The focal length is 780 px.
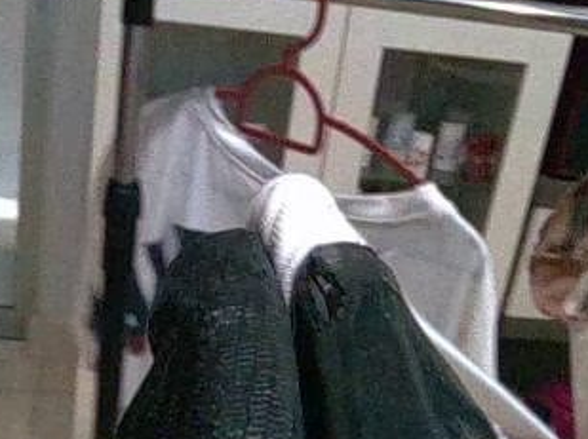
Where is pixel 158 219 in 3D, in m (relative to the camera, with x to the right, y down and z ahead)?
(-0.111, 0.000, 0.625)

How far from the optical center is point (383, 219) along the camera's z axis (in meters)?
0.552

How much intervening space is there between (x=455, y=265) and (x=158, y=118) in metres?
0.255

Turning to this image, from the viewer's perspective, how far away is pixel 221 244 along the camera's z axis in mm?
88

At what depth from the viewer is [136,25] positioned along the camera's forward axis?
52.3 cm

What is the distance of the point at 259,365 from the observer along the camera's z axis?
2.62 inches

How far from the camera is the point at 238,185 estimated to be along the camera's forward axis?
600mm

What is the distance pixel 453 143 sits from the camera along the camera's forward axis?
1294 mm

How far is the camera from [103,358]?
607 mm

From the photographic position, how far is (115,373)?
0.613m

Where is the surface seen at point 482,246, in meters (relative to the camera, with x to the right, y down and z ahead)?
(0.126, 0.018, 0.536)

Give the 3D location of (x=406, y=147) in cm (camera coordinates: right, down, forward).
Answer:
(18.0, -11.8, 127.9)

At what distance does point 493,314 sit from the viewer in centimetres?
54.3

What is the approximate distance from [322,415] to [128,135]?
0.497 meters
